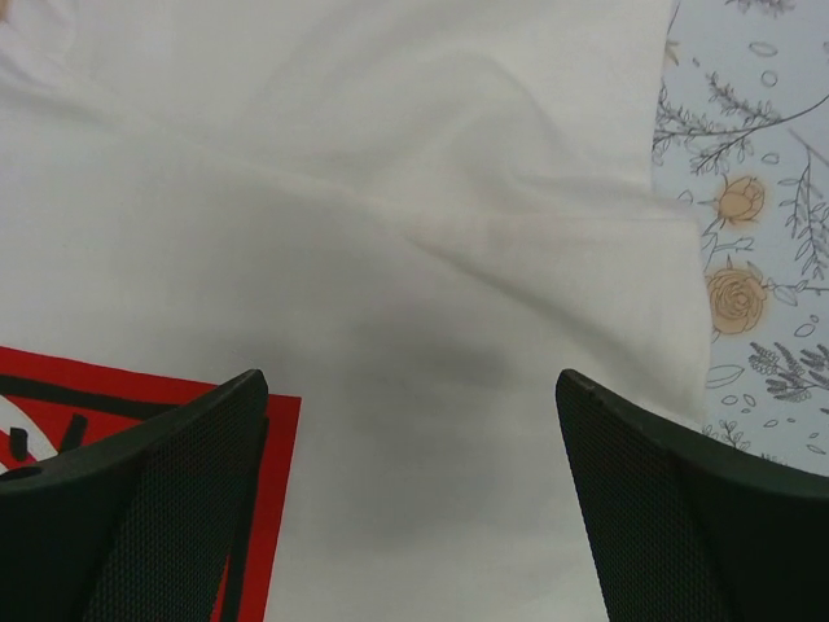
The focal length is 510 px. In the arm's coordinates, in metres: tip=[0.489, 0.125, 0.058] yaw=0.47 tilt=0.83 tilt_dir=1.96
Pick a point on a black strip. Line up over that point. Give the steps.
Black strip: pixel (13, 388)
Where the gripper would land: (401, 363)
Error right in the picture ≈ -0.139 m
Error up in the picture ≈ -0.008 m
Picture right, in the arm's axes = (cos(yaw), sin(yaw)) = (cos(0.47), sin(0.47)) = (0.892, 0.453)
Picture up, in the arm's axes = (-sin(yaw), cos(yaw)) = (-0.453, 0.892)
Move = error right × picture right + error up × picture up = -0.139 × (0.892, 0.453) + (-0.008) × (-0.453, 0.892) = (-0.120, -0.070) m
New position = tip + move = (0.489, 0.125) + (-0.120, -0.070) = (0.369, 0.055) m
Distance to move = √((-0.120)² + (-0.070)²) = 0.139 m
Already lined up (within 0.02 m)? 0.139 ≥ 0.02, so no
